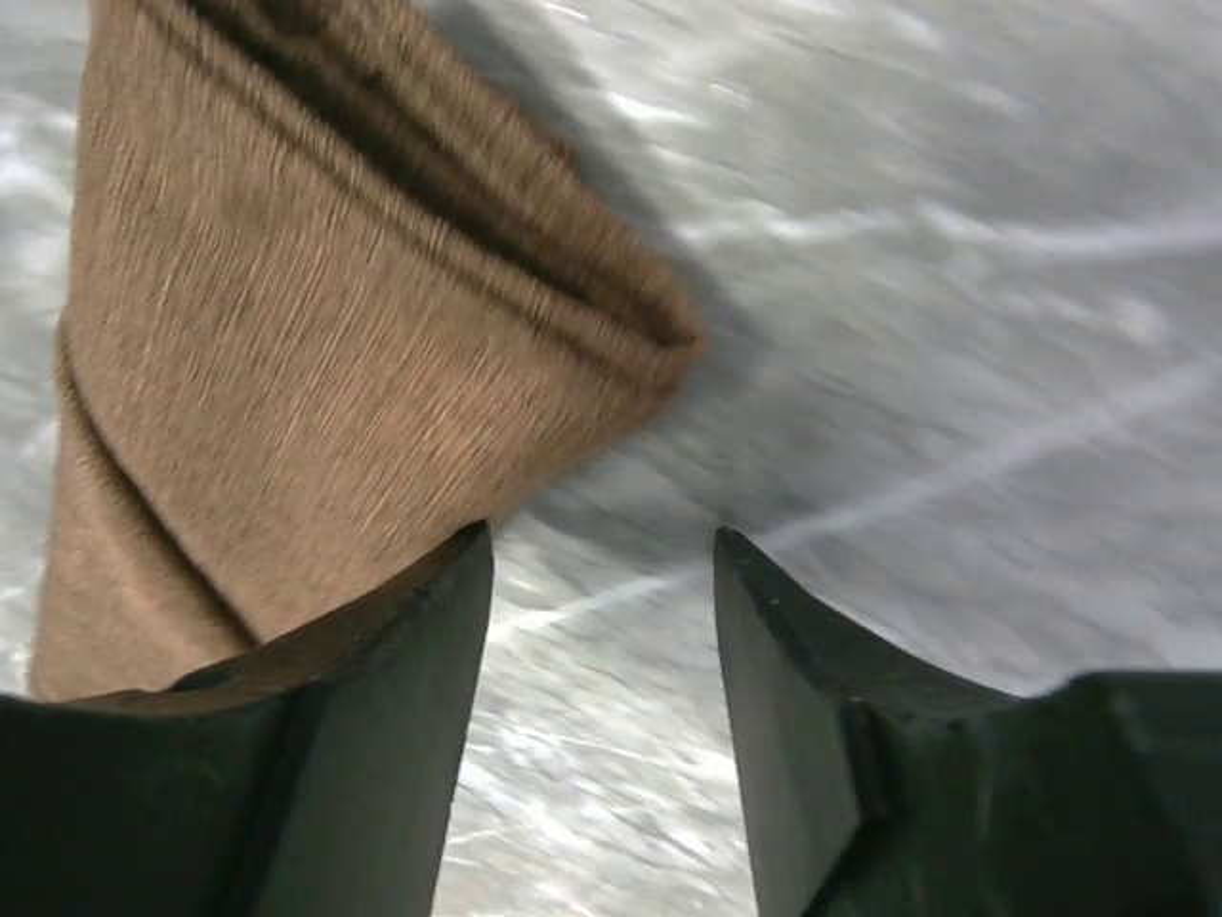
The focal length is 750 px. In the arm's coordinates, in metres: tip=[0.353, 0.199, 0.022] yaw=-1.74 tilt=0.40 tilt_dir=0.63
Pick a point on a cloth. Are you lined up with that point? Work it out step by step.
Cloth: at (358, 316)
Where the gripper would land: (612, 521)
Offset right in the picture ≈ -0.029 m
Offset up in the picture ≈ 0.055 m
Picture right, in the arm's axes = (cos(yaw), sin(yaw)) = (cos(-1.74), sin(-1.74)) = (-0.168, -0.986)
Picture up, in the arm's axes = (-sin(yaw), cos(yaw)) = (0.986, -0.168)
Move = offset right × picture right + offset up × picture up = -0.029 × (-0.168, -0.986) + 0.055 × (0.986, -0.168) = (0.059, 0.019) m
Target = tip + move = (0.353, 0.199) + (0.059, 0.019) = (0.412, 0.218) m
Distance to move = √(0.059² + 0.019²) = 0.062 m
Lined up (within 0.02 m)? 0.062 ≥ 0.02, so no
